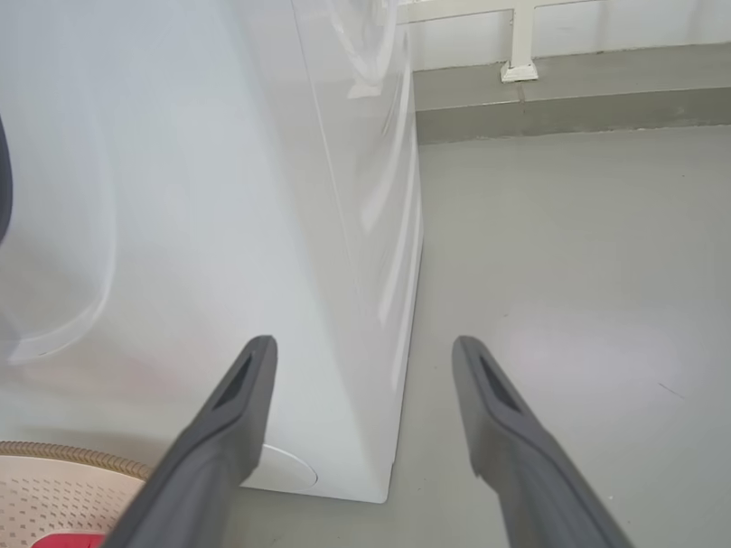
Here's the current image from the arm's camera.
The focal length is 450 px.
Which one is farther, camera-wise: the spot at pixel column 571, row 358 or the spot at pixel column 351, row 300? the spot at pixel column 571, row 358
Next, the distance between the spot at pixel column 544, row 404 and the spot at pixel column 341, row 218. I need it in cm. 36.7 cm
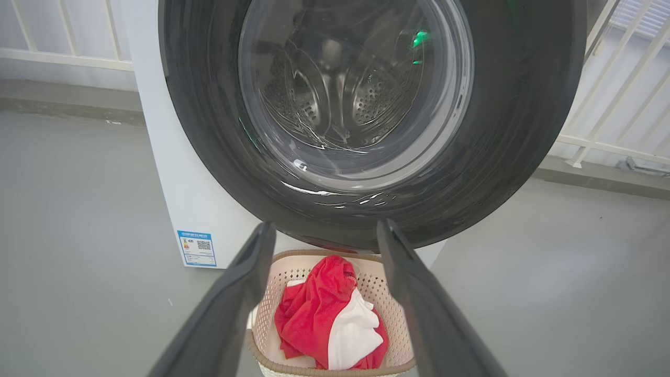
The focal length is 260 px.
Which one is farther, camera-wise: the spot at pixel column 510, row 354 or the spot at pixel column 510, row 297? the spot at pixel column 510, row 297
Next, the distance between the spot at pixel column 59, row 266 and the spot at pixel column 580, row 133. I need it in cm. 231.4 cm
